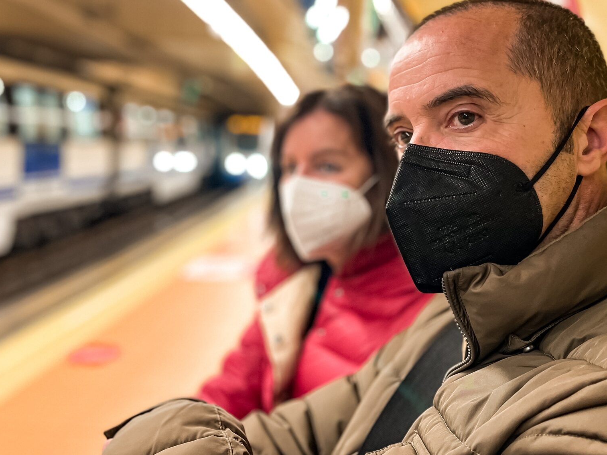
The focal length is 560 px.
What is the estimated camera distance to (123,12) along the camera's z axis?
618 centimetres

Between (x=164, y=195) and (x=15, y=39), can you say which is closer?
(x=15, y=39)

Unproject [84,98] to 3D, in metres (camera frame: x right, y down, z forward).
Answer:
(-3.34, -1.98, 8.56)

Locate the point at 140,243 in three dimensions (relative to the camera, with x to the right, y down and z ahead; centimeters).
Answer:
(-249, 25, 857)

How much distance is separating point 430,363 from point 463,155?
519mm

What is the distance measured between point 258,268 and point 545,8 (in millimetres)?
1773

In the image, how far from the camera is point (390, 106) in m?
1.29

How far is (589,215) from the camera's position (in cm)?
115

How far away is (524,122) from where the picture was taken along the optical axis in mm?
1107

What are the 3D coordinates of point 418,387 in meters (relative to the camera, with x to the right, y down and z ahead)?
(0.26, 0.37, 1.31)

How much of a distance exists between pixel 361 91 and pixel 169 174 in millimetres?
12555

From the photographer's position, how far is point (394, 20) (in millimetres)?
4764

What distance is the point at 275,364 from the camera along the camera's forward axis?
2155 millimetres

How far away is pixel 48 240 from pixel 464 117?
7682mm

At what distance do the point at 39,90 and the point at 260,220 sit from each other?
4042mm

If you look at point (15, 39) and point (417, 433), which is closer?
point (417, 433)

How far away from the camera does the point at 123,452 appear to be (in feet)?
3.77

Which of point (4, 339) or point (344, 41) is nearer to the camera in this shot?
point (4, 339)

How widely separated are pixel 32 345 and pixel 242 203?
33.6 ft

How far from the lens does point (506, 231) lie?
109 cm

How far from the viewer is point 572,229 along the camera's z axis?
107 cm

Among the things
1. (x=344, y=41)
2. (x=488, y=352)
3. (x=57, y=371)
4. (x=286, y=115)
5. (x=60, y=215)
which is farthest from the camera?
(x=60, y=215)

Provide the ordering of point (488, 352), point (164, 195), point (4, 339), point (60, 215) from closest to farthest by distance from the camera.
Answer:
point (488, 352), point (4, 339), point (60, 215), point (164, 195)
